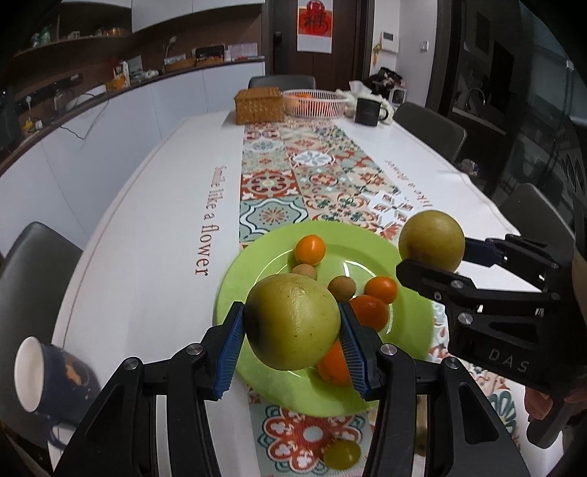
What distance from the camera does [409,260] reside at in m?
0.12

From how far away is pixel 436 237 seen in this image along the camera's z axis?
4.67 inches

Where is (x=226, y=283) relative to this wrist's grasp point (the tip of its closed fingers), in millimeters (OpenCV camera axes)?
(-63, -1, 85)

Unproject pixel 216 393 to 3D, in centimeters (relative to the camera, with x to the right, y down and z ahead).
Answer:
(-2.5, 4.9, 6.2)

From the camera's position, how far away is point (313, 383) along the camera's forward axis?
16.0cm

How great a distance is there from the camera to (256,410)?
153mm

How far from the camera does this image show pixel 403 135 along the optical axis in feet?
2.08

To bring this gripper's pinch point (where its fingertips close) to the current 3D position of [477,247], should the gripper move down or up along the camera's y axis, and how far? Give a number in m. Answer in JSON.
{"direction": "up", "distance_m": 0.036}

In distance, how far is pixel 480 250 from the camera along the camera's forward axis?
0.12 meters

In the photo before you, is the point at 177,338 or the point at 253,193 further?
the point at 253,193

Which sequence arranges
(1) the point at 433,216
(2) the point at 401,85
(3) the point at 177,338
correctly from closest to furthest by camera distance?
(1) the point at 433,216 < (3) the point at 177,338 < (2) the point at 401,85

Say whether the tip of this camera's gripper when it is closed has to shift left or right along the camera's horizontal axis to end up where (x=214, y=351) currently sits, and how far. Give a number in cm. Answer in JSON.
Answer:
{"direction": "left", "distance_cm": 2.9}

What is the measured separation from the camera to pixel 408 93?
1.43 meters

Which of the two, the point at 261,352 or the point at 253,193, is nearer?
the point at 261,352

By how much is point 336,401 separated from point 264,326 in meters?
0.11

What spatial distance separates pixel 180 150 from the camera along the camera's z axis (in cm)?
51.7

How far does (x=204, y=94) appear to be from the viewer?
1.31m

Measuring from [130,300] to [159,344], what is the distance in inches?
3.02

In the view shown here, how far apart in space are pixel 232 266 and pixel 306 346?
0.16 meters

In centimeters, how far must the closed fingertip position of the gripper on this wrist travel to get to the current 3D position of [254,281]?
10.2

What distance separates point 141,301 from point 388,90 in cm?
210.3

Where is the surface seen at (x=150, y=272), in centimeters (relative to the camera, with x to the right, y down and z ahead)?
(-17.8, 3.0, 24.7)

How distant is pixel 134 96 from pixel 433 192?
1.65 m

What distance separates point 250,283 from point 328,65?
2287mm

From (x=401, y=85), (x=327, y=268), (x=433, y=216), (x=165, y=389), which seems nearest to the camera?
(x=165, y=389)

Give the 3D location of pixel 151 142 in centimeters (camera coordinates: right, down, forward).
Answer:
(-99.9, -76.5, 125.8)

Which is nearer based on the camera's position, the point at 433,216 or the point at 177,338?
the point at 433,216
